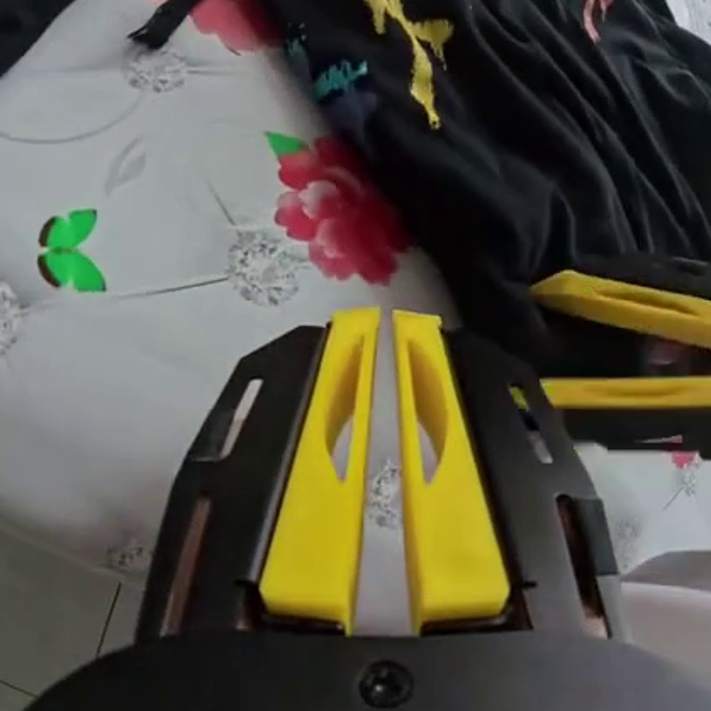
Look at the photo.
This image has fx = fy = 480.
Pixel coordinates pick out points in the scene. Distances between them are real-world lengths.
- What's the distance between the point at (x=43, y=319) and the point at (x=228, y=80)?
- 6.4 in
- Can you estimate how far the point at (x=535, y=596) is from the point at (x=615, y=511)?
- 12.6 in
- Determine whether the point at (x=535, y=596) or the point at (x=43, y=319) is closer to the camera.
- the point at (x=535, y=596)
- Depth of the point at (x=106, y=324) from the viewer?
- 7.8 in
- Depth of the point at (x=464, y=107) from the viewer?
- 10.8 in
